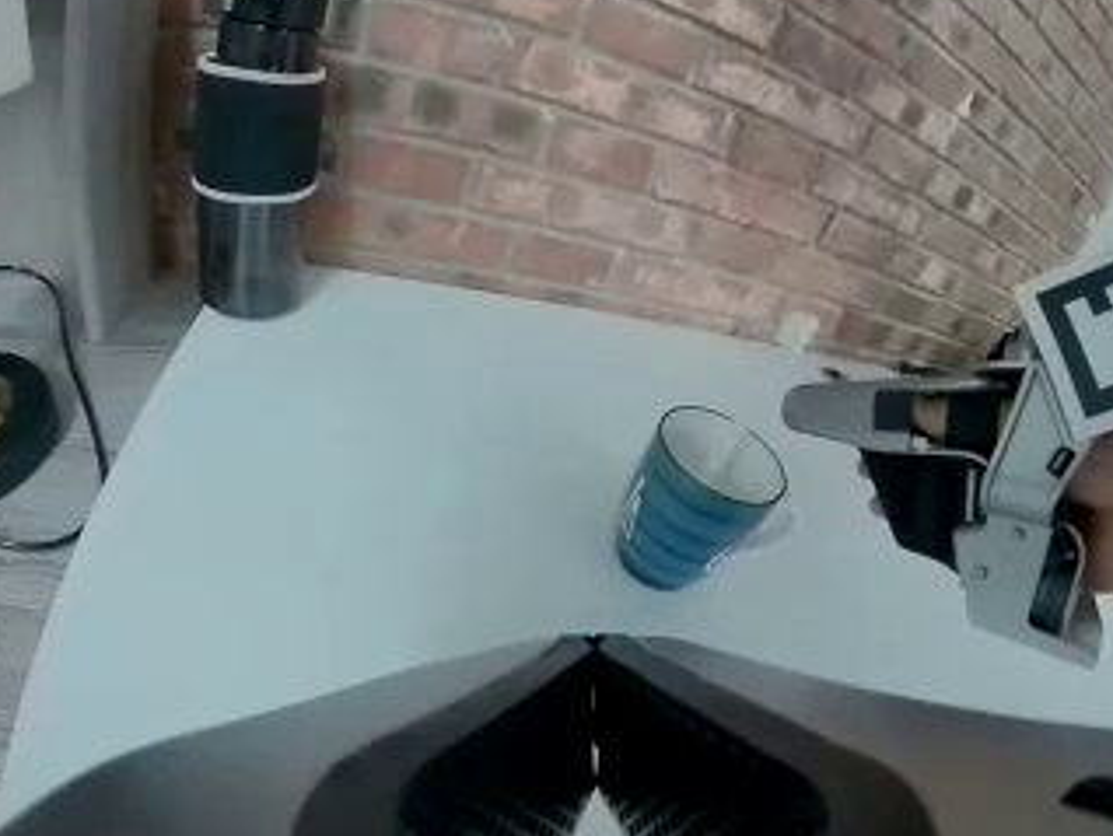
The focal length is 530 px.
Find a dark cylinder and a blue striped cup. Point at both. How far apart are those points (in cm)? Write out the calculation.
Dark cylinder: pixel (257, 148), depth ≈ 29.6 cm
Blue striped cup: pixel (694, 501), depth ≈ 25.1 cm
Offset in the image plane ≈ 34.3 cm
Depth offset = 29.6 - 25.1 = 4.5 cm
Straight-line distance = sqrt(offset in the image plane^2 + depth offset^2) = sqrt(34.3^2 + 4.5^2) = 34.6 cm
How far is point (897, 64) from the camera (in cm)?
48.8
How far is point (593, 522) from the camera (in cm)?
34.7
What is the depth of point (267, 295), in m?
0.372
